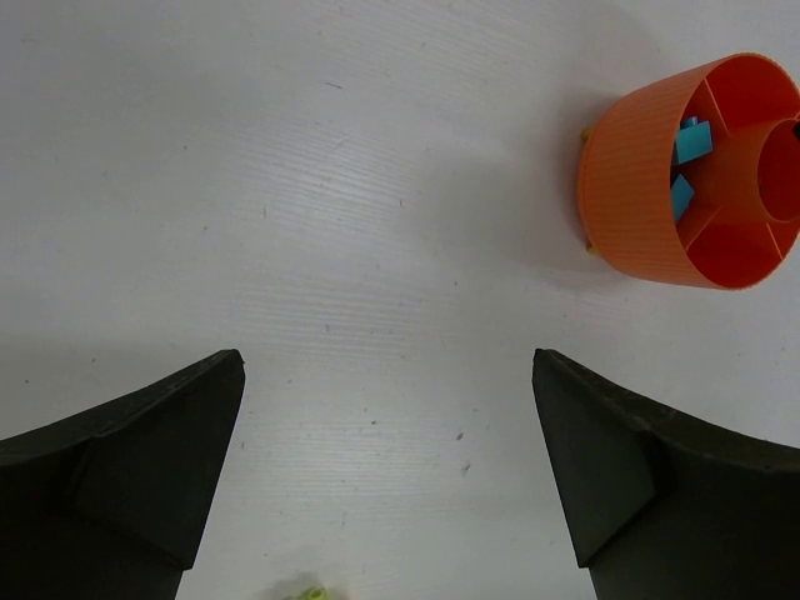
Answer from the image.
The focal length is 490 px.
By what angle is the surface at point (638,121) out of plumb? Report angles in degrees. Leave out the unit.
3
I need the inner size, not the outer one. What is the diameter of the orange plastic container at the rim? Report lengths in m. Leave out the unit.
0.055
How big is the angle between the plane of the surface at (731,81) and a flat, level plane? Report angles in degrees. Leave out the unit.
86
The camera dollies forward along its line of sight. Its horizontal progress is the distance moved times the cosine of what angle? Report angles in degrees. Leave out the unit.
66
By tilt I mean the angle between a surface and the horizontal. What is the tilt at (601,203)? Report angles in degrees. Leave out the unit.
87
